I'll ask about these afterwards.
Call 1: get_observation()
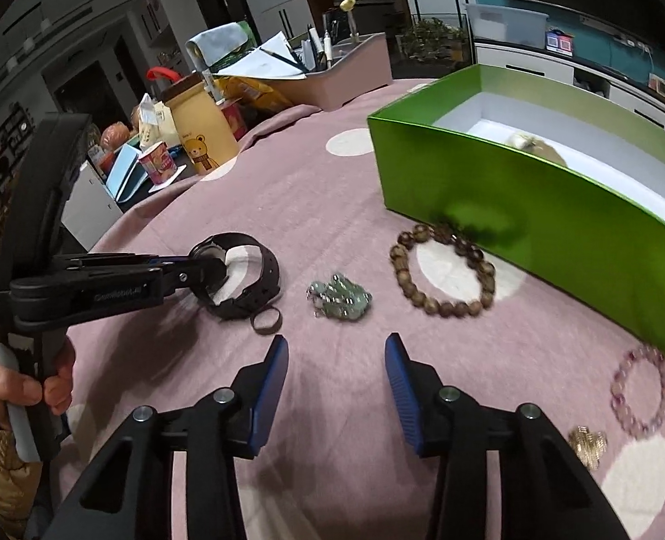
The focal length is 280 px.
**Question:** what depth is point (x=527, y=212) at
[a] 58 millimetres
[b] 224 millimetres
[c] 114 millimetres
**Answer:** [c] 114 millimetres

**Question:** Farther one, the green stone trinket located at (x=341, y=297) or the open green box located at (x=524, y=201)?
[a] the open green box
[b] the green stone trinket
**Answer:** [b] the green stone trinket

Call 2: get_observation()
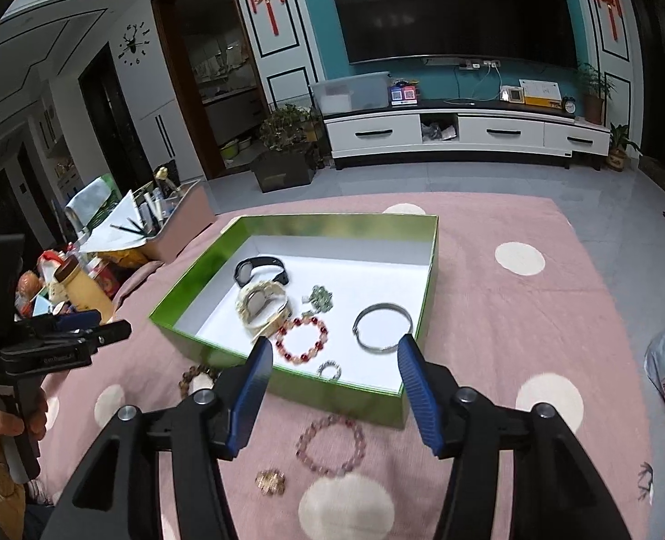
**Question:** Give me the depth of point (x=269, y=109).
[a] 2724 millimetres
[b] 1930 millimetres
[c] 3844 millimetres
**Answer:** [b] 1930 millimetres

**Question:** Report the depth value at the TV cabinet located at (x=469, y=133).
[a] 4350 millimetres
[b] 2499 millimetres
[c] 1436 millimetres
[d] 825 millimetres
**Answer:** [c] 1436 millimetres

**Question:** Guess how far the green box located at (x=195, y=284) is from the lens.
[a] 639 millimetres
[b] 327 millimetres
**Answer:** [b] 327 millimetres

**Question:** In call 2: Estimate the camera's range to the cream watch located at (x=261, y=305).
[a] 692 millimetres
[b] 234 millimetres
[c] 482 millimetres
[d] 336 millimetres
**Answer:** [d] 336 millimetres

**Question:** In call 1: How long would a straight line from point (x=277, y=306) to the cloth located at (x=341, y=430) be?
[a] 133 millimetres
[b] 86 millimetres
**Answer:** [b] 86 millimetres

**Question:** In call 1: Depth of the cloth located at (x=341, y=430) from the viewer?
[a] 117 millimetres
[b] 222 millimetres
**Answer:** [a] 117 millimetres

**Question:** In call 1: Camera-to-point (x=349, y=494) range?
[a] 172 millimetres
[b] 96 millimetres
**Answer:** [b] 96 millimetres

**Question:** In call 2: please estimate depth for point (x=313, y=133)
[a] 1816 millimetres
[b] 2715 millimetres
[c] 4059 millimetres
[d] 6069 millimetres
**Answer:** [a] 1816 millimetres

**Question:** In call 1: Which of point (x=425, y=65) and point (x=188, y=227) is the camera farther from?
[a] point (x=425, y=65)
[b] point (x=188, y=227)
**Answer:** [a] point (x=425, y=65)

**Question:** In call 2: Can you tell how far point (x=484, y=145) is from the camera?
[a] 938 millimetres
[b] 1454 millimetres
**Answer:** [b] 1454 millimetres

